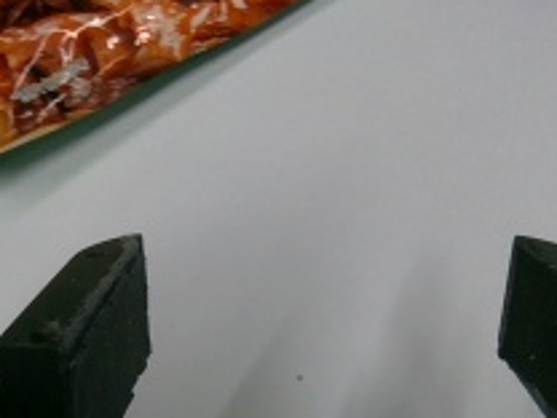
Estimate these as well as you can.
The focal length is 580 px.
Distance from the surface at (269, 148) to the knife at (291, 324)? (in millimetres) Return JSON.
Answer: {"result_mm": null}
